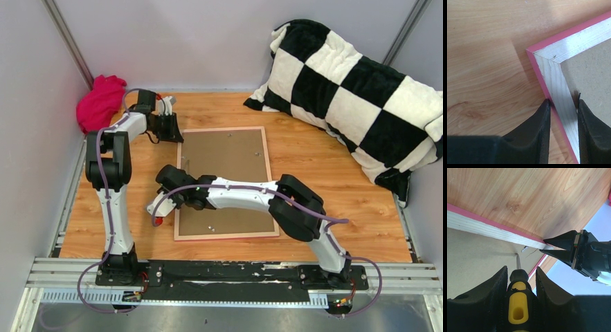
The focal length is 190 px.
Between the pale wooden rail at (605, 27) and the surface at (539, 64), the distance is 5.3 cm.
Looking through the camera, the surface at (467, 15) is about 12.1 cm away.
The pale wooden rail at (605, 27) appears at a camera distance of 12.7 cm.
